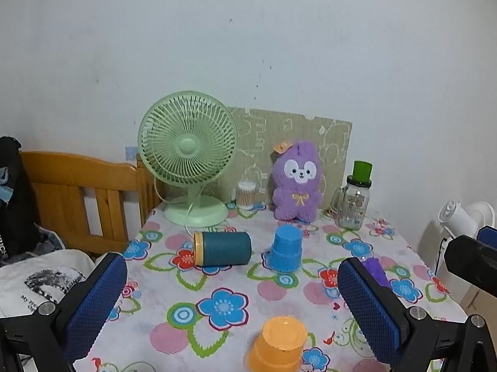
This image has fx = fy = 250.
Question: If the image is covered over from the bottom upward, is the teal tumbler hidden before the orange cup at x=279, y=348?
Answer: No

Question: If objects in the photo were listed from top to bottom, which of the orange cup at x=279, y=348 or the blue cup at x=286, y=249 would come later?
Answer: The orange cup

